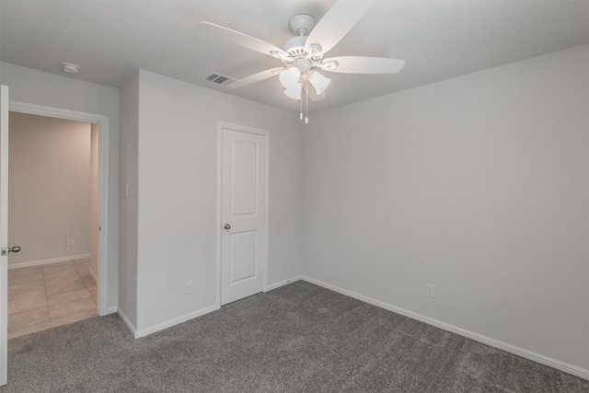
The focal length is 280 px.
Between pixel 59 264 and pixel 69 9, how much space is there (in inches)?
182

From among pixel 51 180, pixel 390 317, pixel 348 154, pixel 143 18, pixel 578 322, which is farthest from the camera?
pixel 51 180

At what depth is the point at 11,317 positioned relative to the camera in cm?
288

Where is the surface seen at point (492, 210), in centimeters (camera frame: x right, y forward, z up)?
(175, 246, -12)

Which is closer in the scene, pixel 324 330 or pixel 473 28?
pixel 473 28

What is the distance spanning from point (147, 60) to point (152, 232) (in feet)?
4.93

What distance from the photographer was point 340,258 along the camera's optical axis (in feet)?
12.0

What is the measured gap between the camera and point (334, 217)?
12.3 feet

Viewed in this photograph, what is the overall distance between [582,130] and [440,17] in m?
1.42

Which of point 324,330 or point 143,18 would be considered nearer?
point 143,18

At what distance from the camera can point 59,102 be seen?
2.64 meters

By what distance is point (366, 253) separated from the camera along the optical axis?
11.1 ft

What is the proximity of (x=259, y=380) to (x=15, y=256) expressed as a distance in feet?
16.0

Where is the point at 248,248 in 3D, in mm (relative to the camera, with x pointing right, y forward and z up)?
(-583, 3496, -646)

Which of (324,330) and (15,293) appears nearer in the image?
(324,330)

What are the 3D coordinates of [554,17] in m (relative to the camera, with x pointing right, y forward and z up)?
(1.60, 1.72, 1.10)

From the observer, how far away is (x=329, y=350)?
238cm

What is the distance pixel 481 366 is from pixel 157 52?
354cm

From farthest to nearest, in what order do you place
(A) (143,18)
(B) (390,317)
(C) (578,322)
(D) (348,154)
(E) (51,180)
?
(E) (51,180)
(D) (348,154)
(B) (390,317)
(C) (578,322)
(A) (143,18)

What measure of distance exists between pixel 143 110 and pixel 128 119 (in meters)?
0.34

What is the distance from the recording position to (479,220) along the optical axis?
99.7 inches

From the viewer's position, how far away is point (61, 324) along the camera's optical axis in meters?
2.76

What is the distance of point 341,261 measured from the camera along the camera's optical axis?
3658mm
